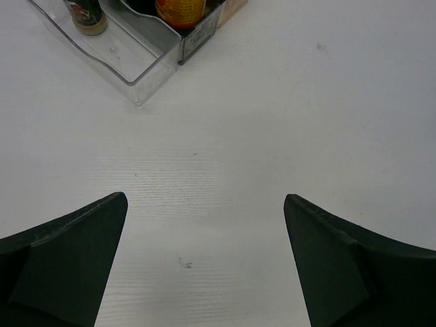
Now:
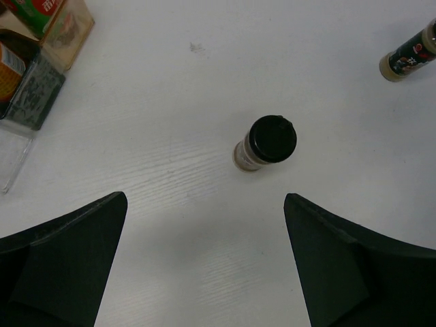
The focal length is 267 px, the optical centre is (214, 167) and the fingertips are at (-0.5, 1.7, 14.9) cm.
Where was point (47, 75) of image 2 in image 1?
[213, 22]
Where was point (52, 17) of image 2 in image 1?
out of view
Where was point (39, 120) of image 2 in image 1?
[187, 57]
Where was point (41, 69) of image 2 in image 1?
[216, 15]
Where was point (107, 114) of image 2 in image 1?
[241, 72]
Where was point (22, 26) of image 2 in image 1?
out of view
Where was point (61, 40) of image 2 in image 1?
[233, 0]
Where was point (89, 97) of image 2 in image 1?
[229, 55]
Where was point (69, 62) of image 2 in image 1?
[222, 21]
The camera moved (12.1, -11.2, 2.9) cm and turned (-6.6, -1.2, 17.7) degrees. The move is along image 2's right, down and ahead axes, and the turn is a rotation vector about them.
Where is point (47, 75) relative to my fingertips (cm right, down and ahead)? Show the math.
Match in image 1: (213, 22)
Lens distortion: small
With the camera's turn undone = (213, 22) rotated by (6.6, 1.2, -17.7) degrees = (167, -13)
Shift in x = 167 - 47 = 120 px
Pixels from centre = 167 - 214 = -47 px
Depth = (focal length * move right - pixels from centre * move ahead) / shift = (267 * 12.1 - (-47) * 2.9) / 120 = (3230.7 - (-136.3)) / 120 = 3367 / 120 = 28.1 cm
Right of the camera: about -17.9 cm
Down from the camera: about -9.8 cm
From the fingertips = (right, down, depth) - fingertips = (-17.9, -9.8, 28.1) - (-0.5, 1.7, 14.9) = (-17.4, -11.5, 13.2) cm
If I closed now, would that point be between the fingertips? no
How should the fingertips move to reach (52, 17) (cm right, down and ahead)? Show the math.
Match in image 1: out of view, so can't triangulate
Depth by eye: about 25.6 cm
Right of the camera: about -15.8 cm
Down from the camera: about -14.7 cm
From the fingertips = (right, down, depth) - fingertips = (-15.8, -14.7, 25.6) - (-0.5, 1.7, 14.9) = (-15.3, -16.4, 10.7) cm
If I closed now, would that point be between the fingertips? no
